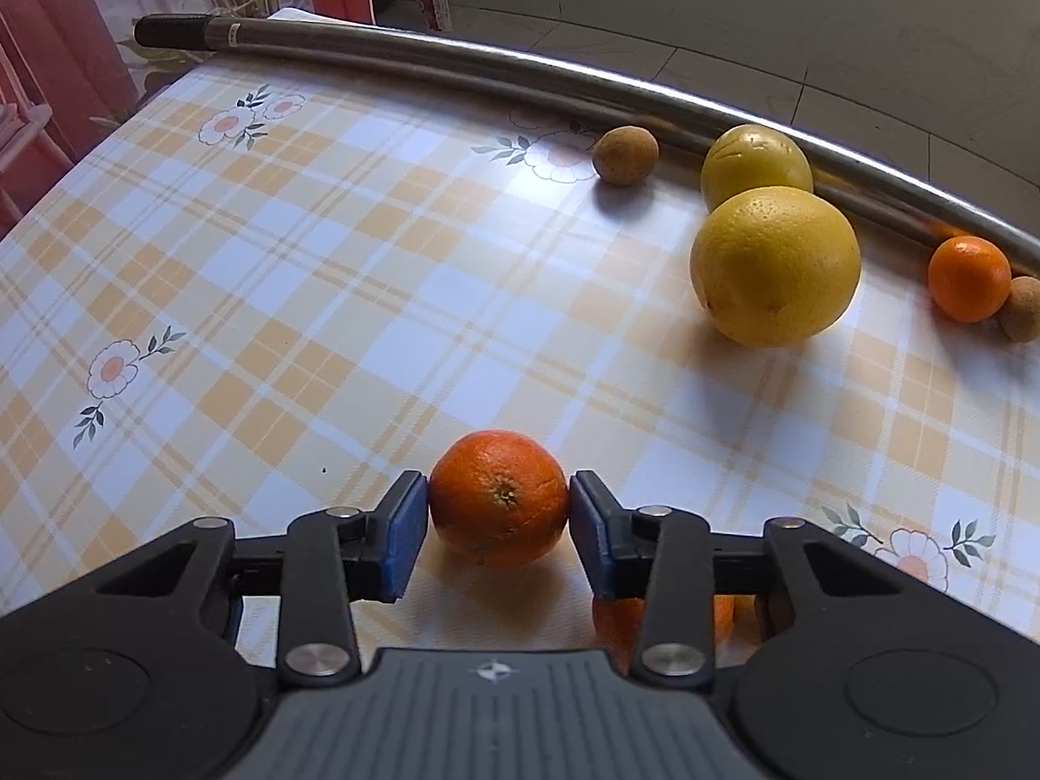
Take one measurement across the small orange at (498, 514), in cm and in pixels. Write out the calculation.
True size: about 3.4 cm
Endpoints: (498, 430), (498, 566)
Apparent size = 566 - 430 = 136 px
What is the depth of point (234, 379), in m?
0.23
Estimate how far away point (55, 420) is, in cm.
22.2
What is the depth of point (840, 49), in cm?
99.1
